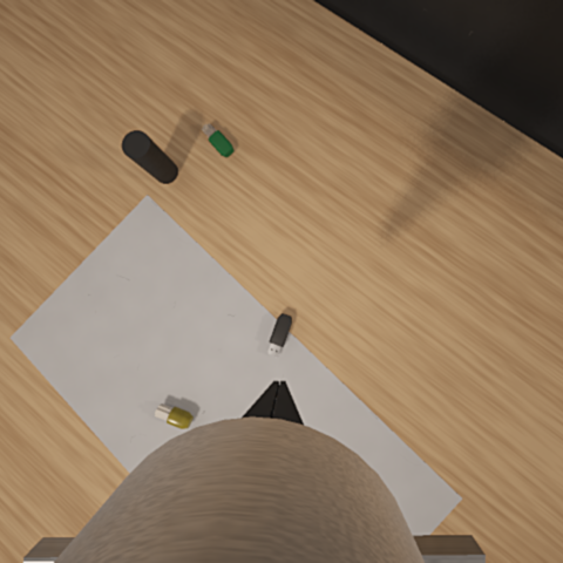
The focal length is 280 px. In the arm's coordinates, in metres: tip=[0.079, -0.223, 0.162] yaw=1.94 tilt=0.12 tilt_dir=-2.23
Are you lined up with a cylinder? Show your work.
Cylinder: at (149, 156)
Going straight down, the gripper lands at: (295, 352)
Gap right in the image ≈ -0.140 m
Gap up in the image ≈ 0.201 m
Image right, in the arm's axes = (cos(yaw), sin(yaw)) = (cos(1.94), sin(1.94)) = (-0.361, 0.933)
Image up, in the arm's axes = (-sin(yaw), cos(yaw)) = (-0.933, -0.361)
Move = gap right × image right + gap up × image up = -0.140 × (-0.361, 0.933) + 0.201 × (-0.933, -0.361) = (-0.137, -0.203) m
Goal = tip + move = (0.079, -0.223) + (-0.137, -0.203) = (-0.058, -0.426) m
Distance to move = √((-0.137)² + (-0.203)²) = 0.245 m
Lined up (within 0.02 m)? 0.245 ≥ 0.02, so no
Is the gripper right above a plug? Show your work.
Plug: at (279, 334)
Going straight down, the gripper lands at: (295, 352)
Gap right in the image ≈ -0.016 m
Gap up in the image ≈ 0.020 m
Image right, in the arm's axes = (cos(yaw), sin(yaw)) = (cos(1.94), sin(1.94)) = (-0.361, 0.933)
Image up, in the arm's axes = (-sin(yaw), cos(yaw)) = (-0.933, -0.361)
Move = gap right × image right + gap up × image up = -0.016 × (-0.361, 0.933) + 0.020 × (-0.933, -0.361) = (-0.013, -0.022) m
Goal = tip + move = (0.079, -0.223) + (-0.013, -0.022) = (0.066, -0.245) m
Distance to move = √((-0.013)² + (-0.022)²) = 0.026 m
Lined up (within 0.02 m)? 0.026 ≥ 0.02, so no
